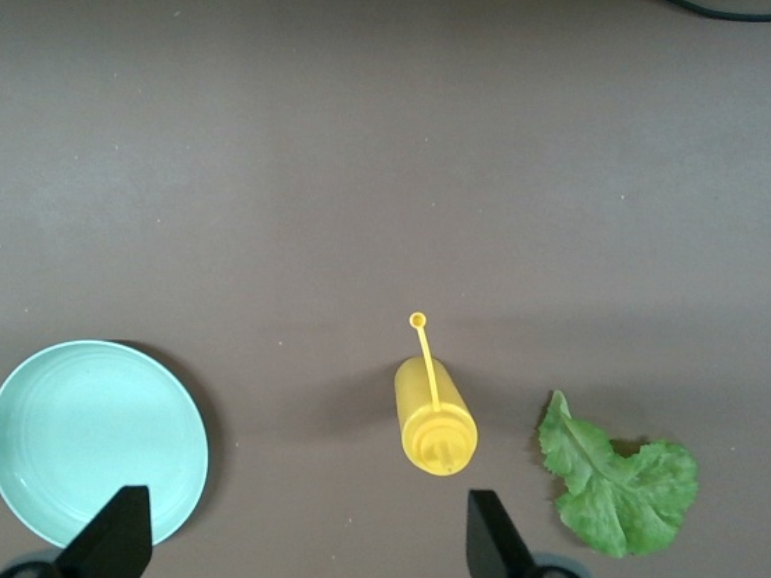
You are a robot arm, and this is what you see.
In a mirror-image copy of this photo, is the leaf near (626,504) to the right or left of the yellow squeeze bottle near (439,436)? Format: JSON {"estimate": "left"}
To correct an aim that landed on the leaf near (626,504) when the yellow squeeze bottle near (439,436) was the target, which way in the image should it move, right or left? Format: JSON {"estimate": "left"}
